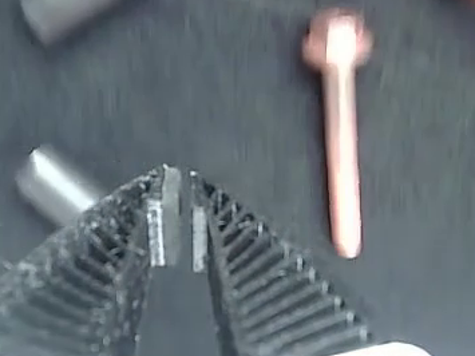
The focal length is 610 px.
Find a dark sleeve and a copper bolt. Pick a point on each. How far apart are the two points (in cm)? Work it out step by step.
Dark sleeve: at (52, 182), depth ≈ 18.8 cm
Copper bolt: at (340, 127), depth ≈ 19.0 cm
Offset in the image plane ≈ 9.1 cm
Depth offset = 19.0 − 18.8 = 0.2 cm
Total distance = √(offset in the image plane² + depth offset²) = √(9.1² + 0.2²) = 9.1 cm
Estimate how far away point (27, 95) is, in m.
0.197
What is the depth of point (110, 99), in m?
0.197
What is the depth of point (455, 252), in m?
0.210
